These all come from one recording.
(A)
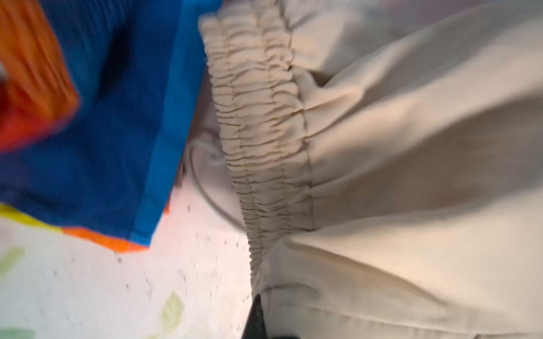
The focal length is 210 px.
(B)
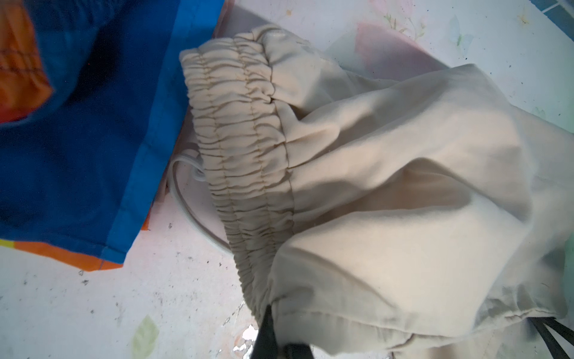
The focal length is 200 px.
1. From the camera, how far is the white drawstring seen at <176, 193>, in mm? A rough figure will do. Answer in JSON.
{"answer_mm": 149}
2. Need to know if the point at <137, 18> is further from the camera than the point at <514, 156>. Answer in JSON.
{"answer": false}
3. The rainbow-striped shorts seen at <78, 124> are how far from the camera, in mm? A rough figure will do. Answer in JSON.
{"answer_mm": 106}
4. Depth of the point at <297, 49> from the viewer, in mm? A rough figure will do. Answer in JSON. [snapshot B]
{"answer_mm": 138}
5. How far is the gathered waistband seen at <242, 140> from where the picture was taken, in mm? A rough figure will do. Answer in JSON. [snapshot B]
{"answer_mm": 119}
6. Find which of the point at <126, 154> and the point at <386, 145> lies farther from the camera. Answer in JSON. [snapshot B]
{"answer": "point at <386, 145>"}
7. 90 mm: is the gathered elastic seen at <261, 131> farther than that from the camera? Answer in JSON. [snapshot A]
{"answer": true}
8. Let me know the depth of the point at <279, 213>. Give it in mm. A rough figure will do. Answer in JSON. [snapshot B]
{"answer_mm": 124}
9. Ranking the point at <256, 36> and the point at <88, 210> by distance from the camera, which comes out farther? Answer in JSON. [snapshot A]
{"answer": "point at <88, 210>"}
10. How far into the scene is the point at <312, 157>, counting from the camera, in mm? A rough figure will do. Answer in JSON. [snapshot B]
{"answer_mm": 130}
